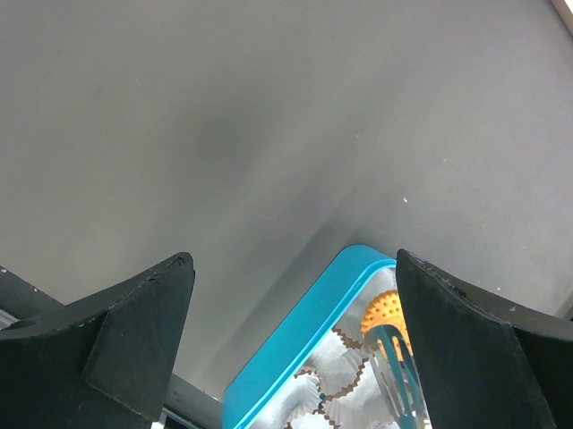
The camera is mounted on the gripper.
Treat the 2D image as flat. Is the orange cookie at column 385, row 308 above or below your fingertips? The orange cookie at column 385, row 308 appears below the fingertips in the 2D image.
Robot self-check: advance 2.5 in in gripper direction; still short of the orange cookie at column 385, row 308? nope
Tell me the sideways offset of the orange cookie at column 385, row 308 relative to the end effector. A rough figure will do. Around 0.07 m to the right.
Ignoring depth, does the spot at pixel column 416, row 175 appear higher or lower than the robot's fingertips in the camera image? In the camera image, the spot at pixel column 416, row 175 appears higher than the robot's fingertips.
